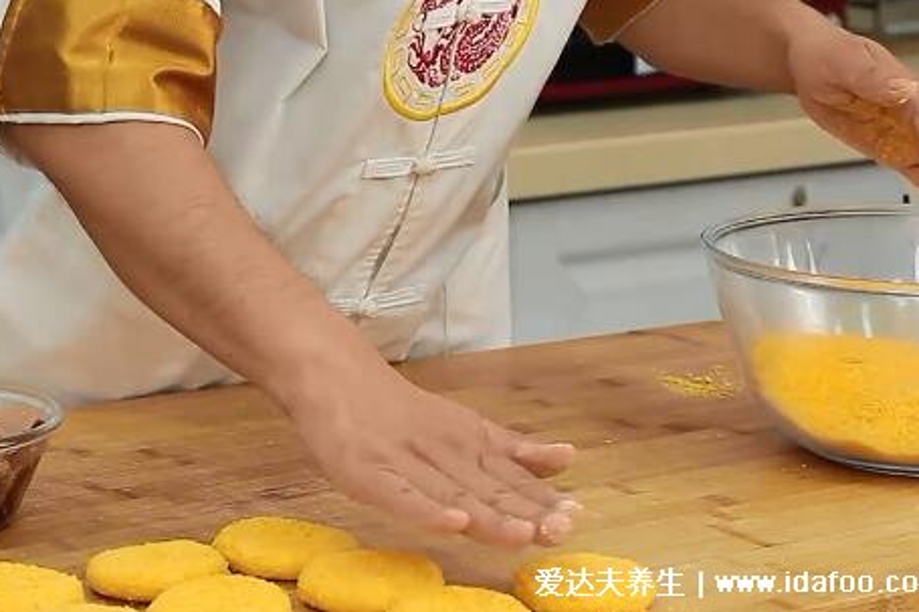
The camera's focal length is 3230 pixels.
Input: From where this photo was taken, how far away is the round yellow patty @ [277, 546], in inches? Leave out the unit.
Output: 66.6
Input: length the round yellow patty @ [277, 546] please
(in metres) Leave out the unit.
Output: 0.074
